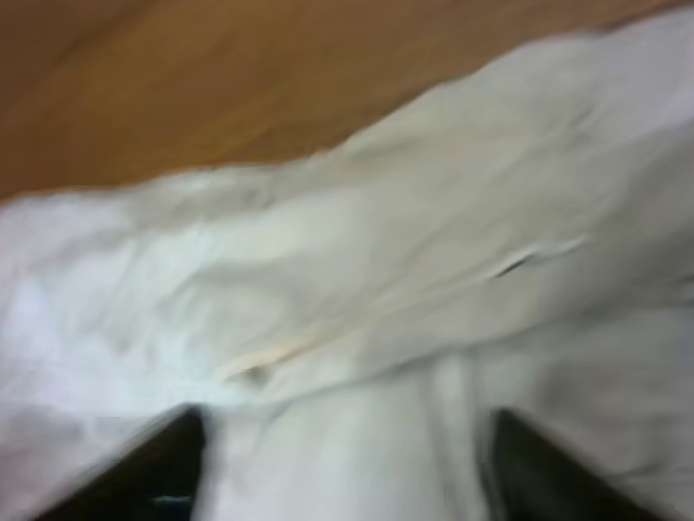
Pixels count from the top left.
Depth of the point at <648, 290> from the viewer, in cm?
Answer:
roughly 20.2 cm
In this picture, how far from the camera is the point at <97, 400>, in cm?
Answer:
roughly 33.2 cm
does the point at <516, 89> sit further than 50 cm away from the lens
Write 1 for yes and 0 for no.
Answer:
0
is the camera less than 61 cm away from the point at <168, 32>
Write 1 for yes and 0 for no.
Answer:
1
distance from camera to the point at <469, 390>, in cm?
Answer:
roughly 22.8 cm
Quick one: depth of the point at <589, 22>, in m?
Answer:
roughly 0.227 m
